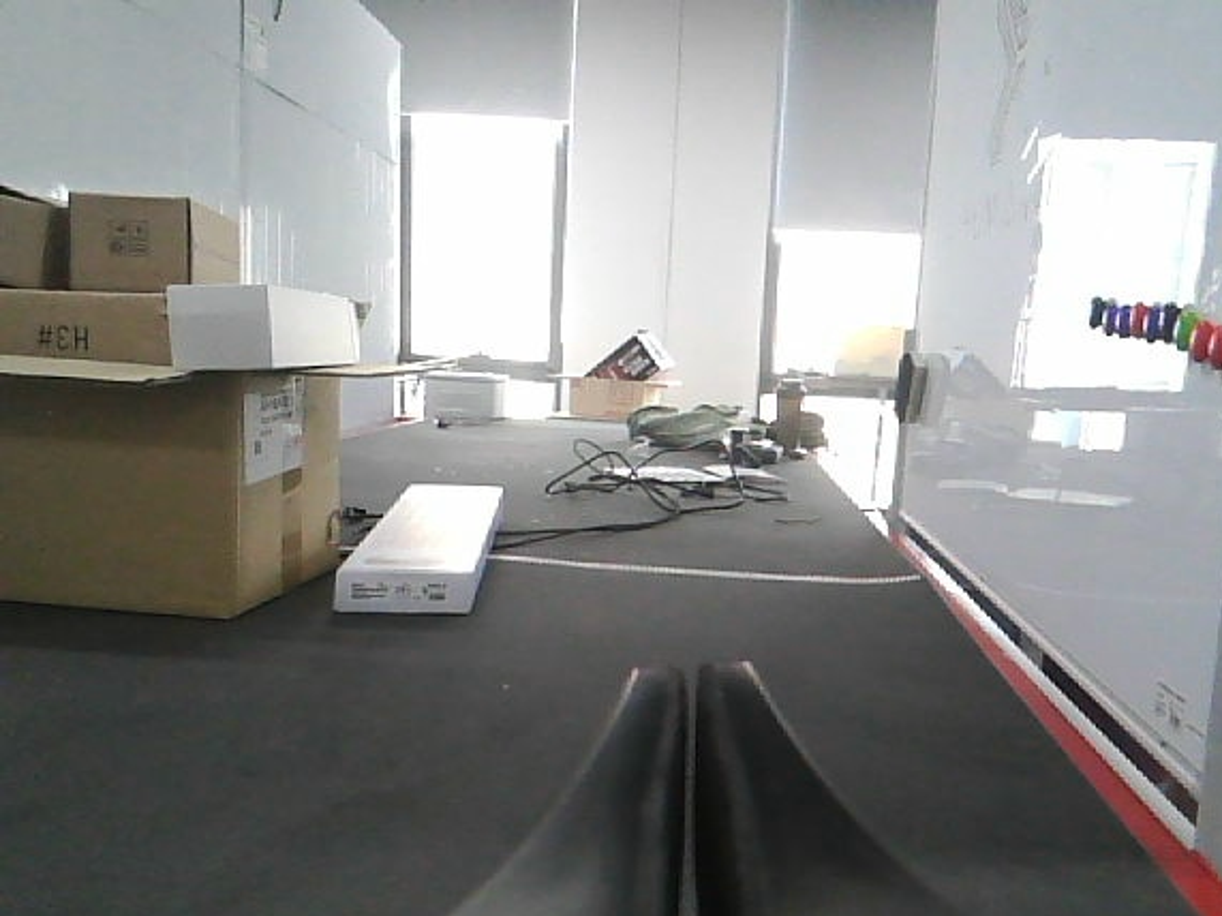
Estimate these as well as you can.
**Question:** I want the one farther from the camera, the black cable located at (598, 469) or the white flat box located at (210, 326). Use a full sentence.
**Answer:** Out of the black cable located at (598, 469) and the white flat box located at (210, 326), the one further from the camera is the black cable.

